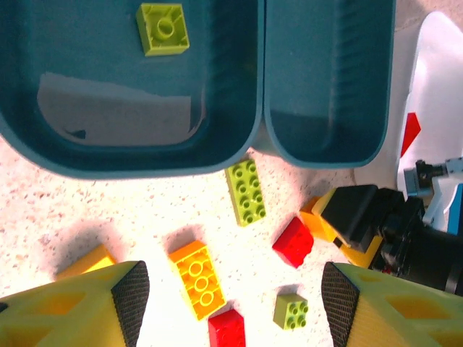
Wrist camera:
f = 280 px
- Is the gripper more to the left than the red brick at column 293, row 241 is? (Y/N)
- Y.
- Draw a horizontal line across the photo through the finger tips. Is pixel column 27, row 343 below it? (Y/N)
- Y.
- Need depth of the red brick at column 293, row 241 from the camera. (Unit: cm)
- 30.7 centimeters from the camera.
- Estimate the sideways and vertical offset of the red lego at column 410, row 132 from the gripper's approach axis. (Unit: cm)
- Move the gripper 24.5 centimeters right and 5.5 centimeters down.
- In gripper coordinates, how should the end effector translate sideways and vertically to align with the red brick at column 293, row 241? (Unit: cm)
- Move 6.3 centimeters right and 13.4 centimeters down.
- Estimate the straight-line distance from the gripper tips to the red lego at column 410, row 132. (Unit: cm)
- It measures 40.1 centimeters.
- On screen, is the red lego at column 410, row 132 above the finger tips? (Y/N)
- Y.
